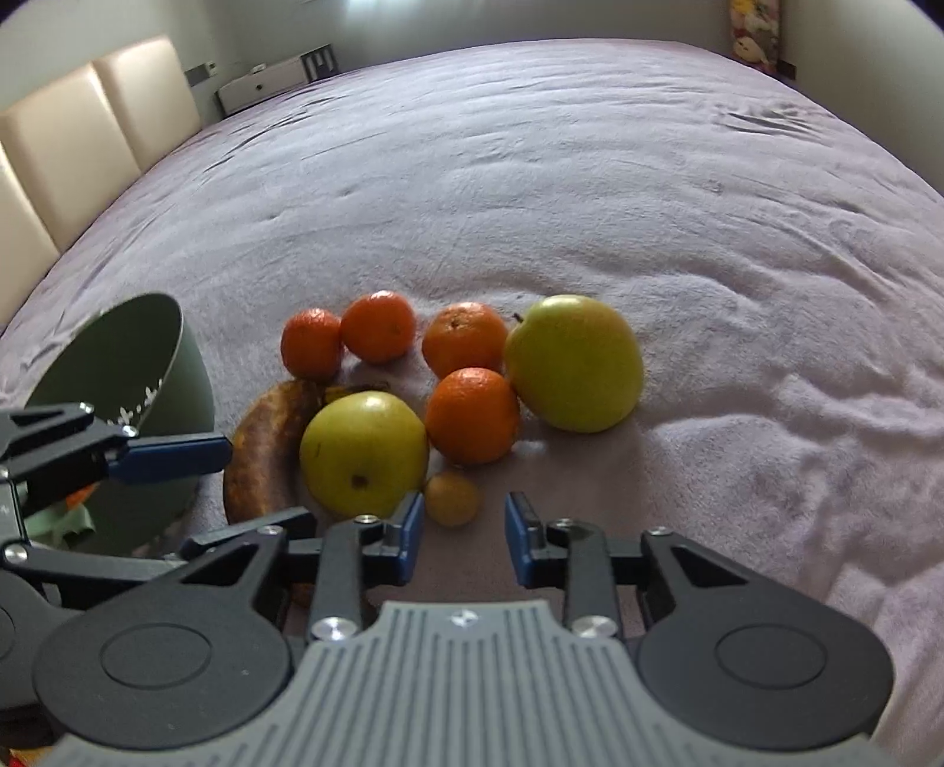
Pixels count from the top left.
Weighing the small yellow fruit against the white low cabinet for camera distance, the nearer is the small yellow fruit.
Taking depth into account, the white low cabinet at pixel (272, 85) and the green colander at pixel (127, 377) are 1.91 m apart.
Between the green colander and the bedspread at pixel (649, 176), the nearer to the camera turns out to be the green colander.
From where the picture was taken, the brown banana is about 0.21 m away.
